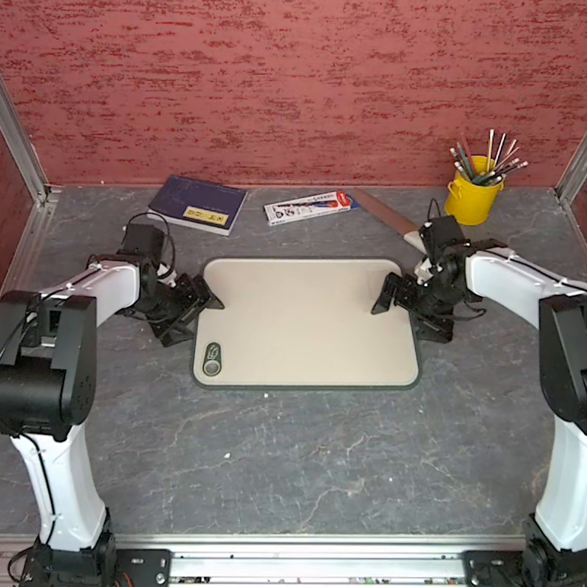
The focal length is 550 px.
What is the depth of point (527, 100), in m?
1.094
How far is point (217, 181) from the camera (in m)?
1.260
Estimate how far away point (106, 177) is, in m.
1.256
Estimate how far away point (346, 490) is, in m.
0.834
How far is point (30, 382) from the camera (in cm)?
52.7
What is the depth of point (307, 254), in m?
1.135
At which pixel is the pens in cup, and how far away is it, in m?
(498, 165), 1.113 m
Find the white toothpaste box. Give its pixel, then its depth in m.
(282, 212), 1.173 m
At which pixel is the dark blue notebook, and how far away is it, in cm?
(211, 208), 118.3 cm
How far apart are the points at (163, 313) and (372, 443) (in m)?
0.392
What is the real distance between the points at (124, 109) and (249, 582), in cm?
85.9
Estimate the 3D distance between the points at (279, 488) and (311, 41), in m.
0.751
